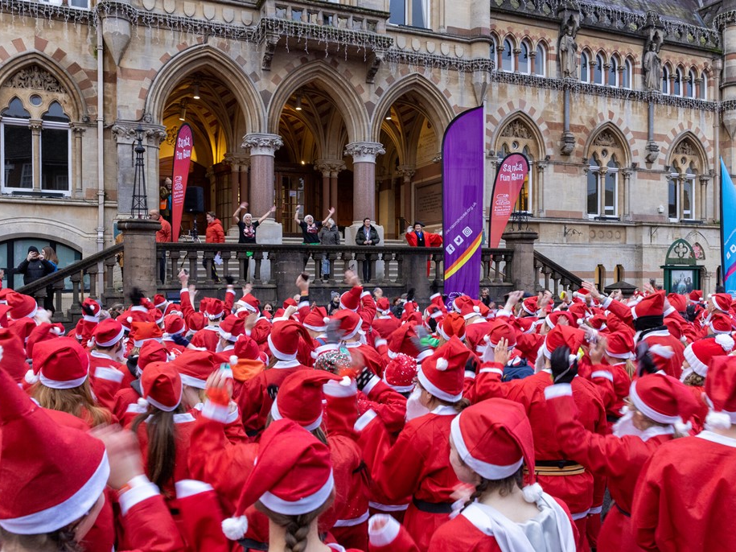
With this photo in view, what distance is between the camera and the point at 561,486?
4.03 metres

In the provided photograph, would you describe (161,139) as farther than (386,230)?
No

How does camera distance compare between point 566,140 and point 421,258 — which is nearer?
point 421,258

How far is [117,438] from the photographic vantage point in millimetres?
2556

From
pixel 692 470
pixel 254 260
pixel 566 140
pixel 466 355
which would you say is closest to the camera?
pixel 692 470

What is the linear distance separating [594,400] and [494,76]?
65.4 feet

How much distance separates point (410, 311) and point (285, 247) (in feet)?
21.1

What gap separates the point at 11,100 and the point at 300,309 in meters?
13.5

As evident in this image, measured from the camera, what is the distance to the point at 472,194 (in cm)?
1191

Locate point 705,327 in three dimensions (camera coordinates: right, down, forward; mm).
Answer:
(4762, 720, 9006)

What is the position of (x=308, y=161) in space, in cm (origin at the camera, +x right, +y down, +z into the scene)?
(-241, -465, 2583)

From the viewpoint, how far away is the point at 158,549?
8.15 ft

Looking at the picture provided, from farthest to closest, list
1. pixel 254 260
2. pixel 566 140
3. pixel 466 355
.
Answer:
pixel 566 140 → pixel 254 260 → pixel 466 355

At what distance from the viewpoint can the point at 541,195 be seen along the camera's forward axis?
23419mm

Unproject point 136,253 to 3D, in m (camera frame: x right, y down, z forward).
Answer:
(-4.82, -0.48, 13.23)

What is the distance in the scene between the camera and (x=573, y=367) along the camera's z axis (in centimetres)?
361

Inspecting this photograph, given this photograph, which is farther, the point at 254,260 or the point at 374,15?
the point at 374,15

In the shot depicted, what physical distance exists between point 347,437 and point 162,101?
15.9 m

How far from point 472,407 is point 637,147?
2527 centimetres

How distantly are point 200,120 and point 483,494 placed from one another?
2507 cm

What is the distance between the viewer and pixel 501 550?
2289 mm

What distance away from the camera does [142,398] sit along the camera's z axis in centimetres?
346

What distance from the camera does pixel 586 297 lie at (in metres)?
10.7
